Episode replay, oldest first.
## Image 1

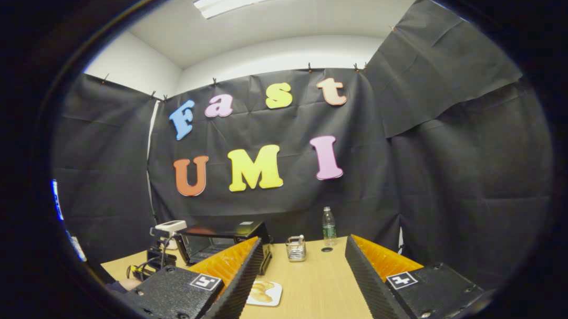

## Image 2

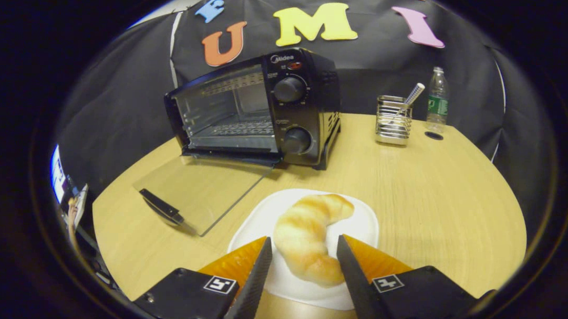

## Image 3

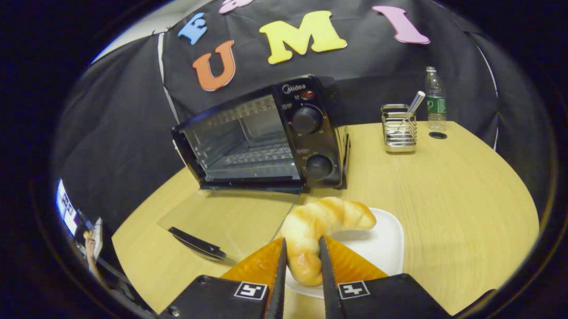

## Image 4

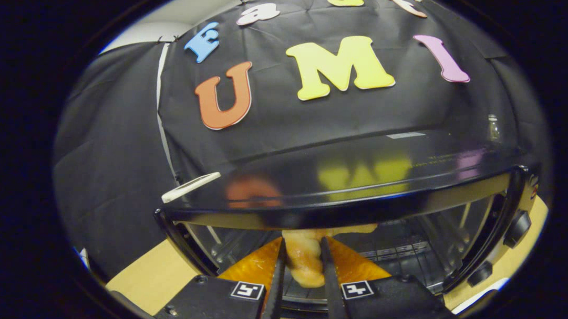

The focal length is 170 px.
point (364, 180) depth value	9.0 centimetres
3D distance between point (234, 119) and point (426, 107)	74.7 centimetres
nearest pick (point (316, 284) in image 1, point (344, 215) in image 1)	point (316, 284) in image 1
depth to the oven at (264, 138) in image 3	50.6 centimetres
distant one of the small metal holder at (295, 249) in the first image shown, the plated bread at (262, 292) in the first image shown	the small metal holder
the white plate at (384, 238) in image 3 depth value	14.7 centimetres
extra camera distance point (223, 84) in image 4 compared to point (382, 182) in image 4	60.3 centimetres
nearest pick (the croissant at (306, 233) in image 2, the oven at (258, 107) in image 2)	the croissant
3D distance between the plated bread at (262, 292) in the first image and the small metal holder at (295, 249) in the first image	28.1 centimetres
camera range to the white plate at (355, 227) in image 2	14.5 centimetres
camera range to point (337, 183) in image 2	22.5 centimetres
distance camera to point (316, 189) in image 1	98.3 centimetres
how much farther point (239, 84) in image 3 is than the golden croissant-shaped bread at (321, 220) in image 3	62.2 centimetres
